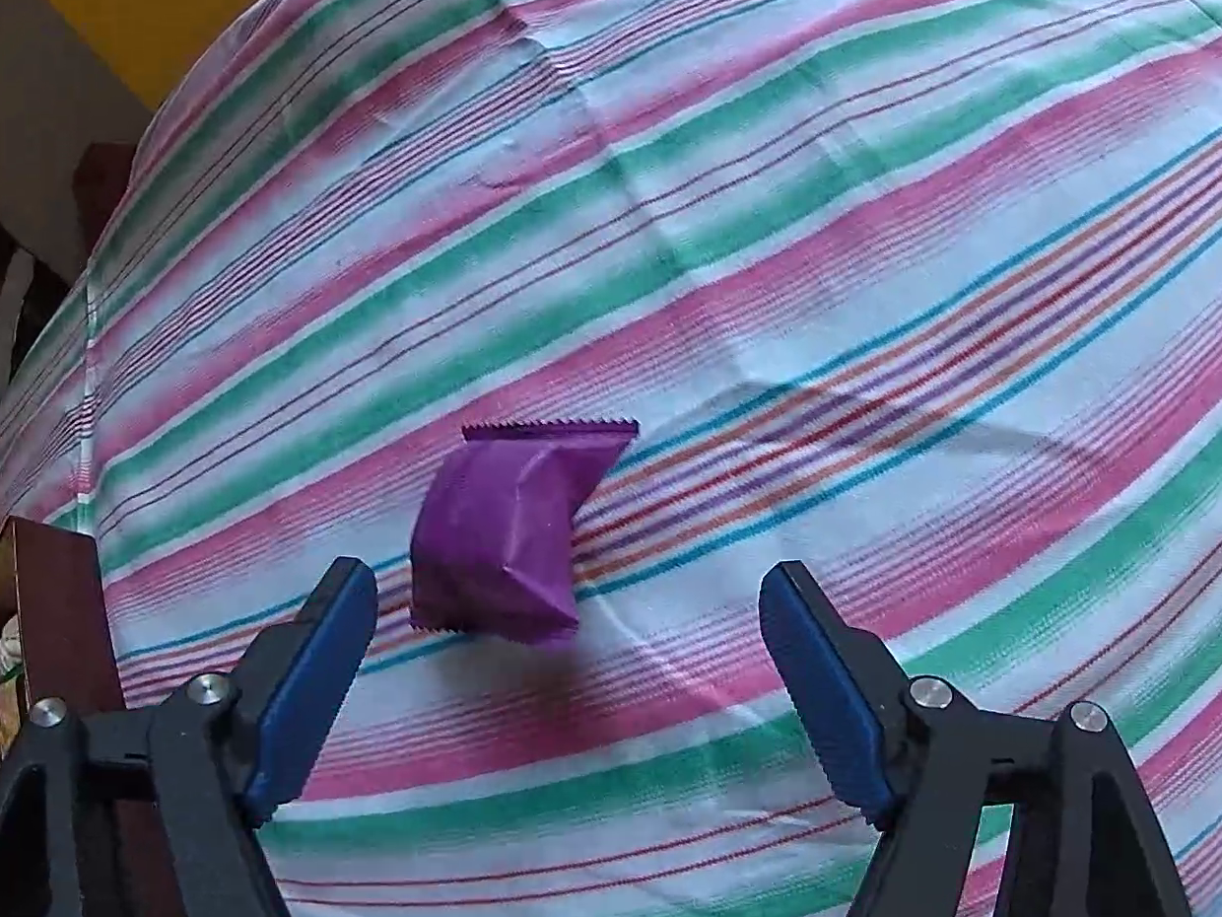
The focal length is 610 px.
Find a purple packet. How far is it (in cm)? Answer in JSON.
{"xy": [505, 534], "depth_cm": 13.1}
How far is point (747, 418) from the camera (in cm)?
15.6
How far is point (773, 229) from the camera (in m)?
0.173
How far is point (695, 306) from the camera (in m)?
0.173
